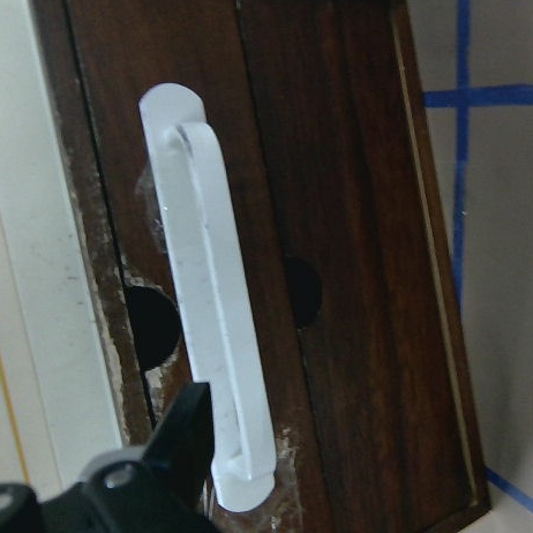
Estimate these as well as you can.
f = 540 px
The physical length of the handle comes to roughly 8 inches.
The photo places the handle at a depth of 10 inches.
